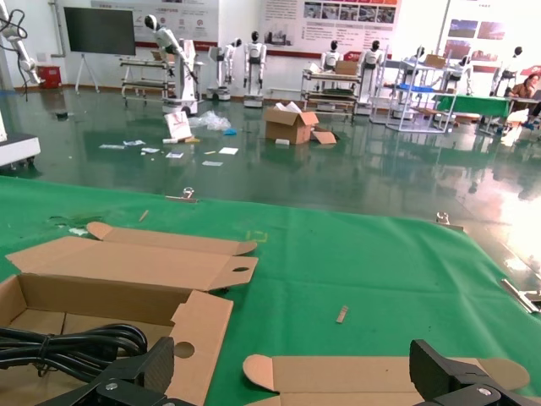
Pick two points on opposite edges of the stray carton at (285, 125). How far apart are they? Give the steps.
Physical span ≈ 55.4 cm
Endpoints: (266, 124), (310, 128)
Span in the image = √((310 − 266)² + (128 − 124)²) = 44 px
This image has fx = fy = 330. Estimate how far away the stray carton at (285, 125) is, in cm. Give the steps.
Distance from the camera = focal length × physical span ÷ span in the image = 330 × 55.4 ÷ 44 = 415.5 cm
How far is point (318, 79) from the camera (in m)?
5.576
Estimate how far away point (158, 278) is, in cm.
41.5
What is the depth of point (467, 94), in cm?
493.5
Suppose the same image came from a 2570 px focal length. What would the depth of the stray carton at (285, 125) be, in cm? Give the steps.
Distance from the camera = focal length × physical span ÷ span in the image = 2570 × 55.4 ÷ 44 = 3235.9 cm
